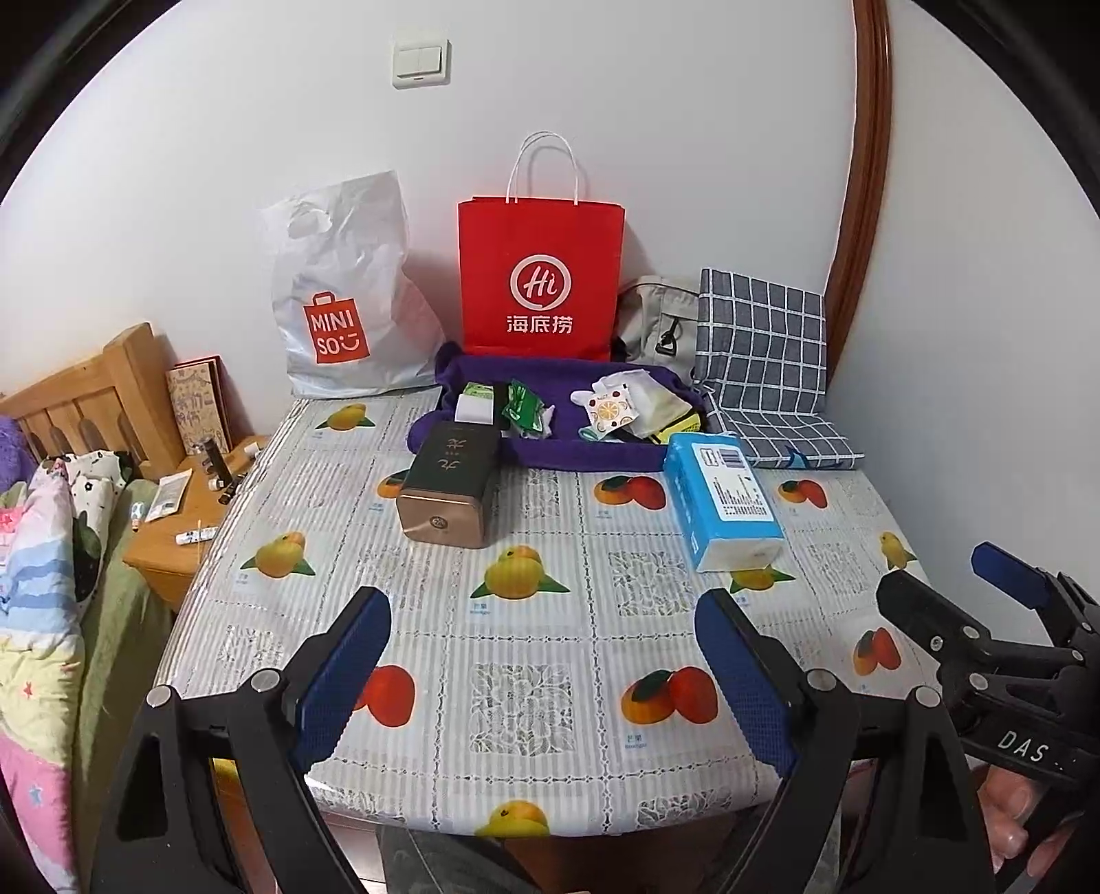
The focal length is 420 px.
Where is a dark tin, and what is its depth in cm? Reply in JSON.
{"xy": [450, 483], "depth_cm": 38.2}
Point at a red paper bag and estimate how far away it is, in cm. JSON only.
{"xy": [541, 274], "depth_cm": 54.7}
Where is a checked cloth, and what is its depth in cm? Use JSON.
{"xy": [763, 357], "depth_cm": 57.9}
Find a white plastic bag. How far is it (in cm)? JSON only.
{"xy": [344, 297], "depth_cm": 45.7}
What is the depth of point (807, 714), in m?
0.062
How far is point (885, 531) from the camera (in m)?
0.445
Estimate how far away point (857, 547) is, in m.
0.427
